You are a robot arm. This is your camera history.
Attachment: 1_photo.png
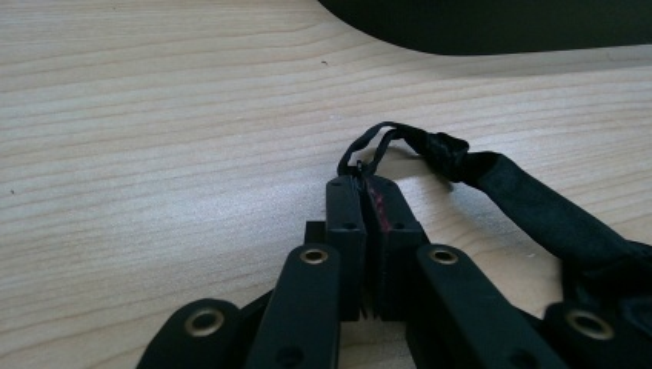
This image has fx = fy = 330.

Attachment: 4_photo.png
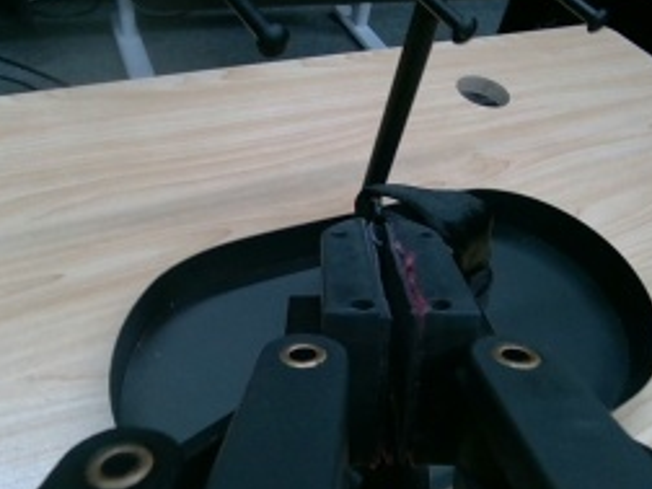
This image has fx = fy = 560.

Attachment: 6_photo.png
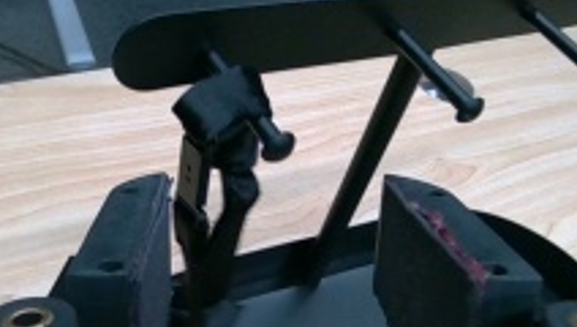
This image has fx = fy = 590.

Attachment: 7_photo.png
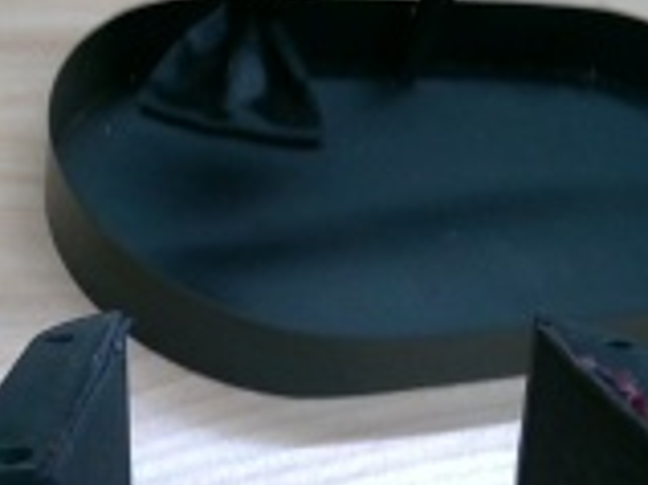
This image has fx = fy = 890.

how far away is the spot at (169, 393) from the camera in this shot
Maybe 0.234 m.
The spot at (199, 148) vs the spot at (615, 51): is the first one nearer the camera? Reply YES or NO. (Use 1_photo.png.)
YES
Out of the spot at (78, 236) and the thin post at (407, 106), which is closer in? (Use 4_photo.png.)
The thin post at (407, 106) sits closer.
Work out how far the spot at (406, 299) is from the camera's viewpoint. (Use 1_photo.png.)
Roughly 0.079 m from the viewpoint.
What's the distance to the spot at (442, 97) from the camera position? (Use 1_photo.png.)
Approximately 0.144 m.
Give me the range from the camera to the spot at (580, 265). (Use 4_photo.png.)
Close to 0.363 m.
